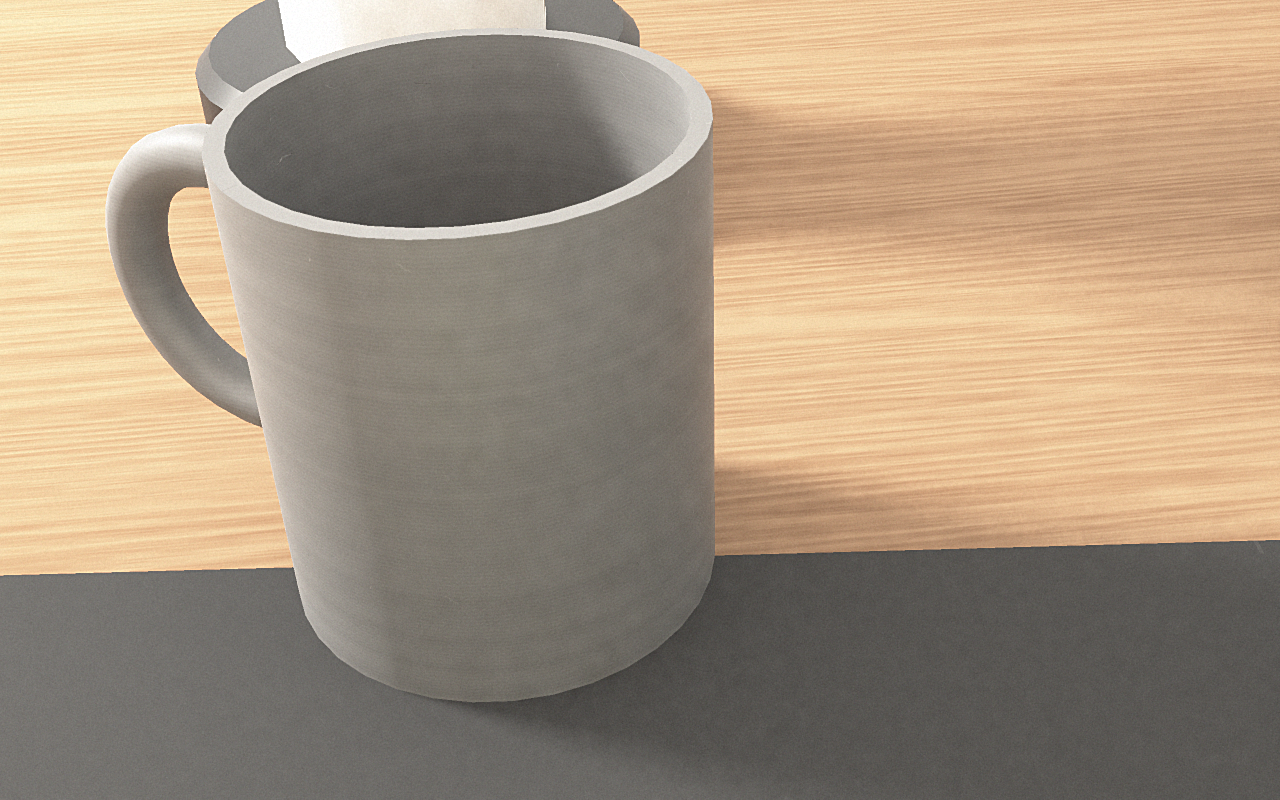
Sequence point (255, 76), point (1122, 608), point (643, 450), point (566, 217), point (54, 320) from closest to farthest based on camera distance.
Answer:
point (566, 217), point (643, 450), point (1122, 608), point (54, 320), point (255, 76)

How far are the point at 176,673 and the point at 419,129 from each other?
0.312ft

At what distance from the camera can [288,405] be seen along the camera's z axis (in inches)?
7.90

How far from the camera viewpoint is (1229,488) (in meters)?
0.259

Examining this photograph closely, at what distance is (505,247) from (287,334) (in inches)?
1.38

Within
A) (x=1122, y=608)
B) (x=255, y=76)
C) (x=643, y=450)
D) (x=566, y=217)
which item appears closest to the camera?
(x=566, y=217)

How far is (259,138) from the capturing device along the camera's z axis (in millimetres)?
215

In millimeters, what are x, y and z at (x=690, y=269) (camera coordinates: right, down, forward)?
(7, -18, 200)

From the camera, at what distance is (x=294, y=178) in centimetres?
22.6

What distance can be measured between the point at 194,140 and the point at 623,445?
8.4 centimetres

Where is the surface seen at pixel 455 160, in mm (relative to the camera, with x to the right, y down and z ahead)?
(-31, -40, 243)

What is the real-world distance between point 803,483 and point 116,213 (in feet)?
0.418

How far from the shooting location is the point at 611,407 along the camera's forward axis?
0.646 ft

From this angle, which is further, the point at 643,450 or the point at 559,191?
the point at 559,191

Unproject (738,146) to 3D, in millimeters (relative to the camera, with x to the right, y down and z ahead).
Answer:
(26, -67, 384)

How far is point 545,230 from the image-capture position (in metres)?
0.177

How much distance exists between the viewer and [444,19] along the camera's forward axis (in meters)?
0.332

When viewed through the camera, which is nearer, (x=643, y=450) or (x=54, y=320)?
(x=643, y=450)

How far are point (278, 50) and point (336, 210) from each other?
0.138 m

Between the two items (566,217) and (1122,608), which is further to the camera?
(1122,608)

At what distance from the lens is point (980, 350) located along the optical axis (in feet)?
0.981

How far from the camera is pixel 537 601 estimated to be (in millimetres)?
210

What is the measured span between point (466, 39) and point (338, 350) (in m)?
0.068
